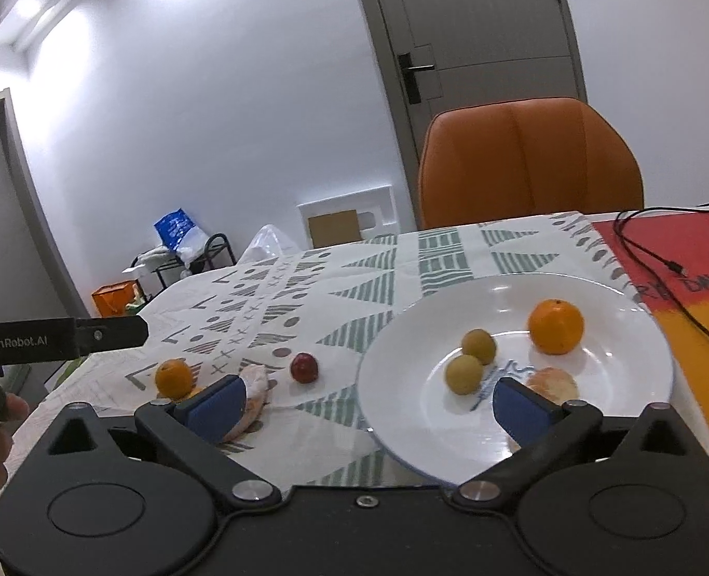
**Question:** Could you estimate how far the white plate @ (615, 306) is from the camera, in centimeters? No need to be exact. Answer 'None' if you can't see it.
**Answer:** 23

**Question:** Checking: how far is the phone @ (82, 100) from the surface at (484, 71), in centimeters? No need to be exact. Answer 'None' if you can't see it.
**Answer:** None

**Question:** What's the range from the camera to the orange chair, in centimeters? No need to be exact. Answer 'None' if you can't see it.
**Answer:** 71

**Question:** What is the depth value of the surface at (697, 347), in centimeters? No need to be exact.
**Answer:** 21

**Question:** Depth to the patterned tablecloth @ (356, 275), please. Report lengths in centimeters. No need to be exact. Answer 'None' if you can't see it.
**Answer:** 47

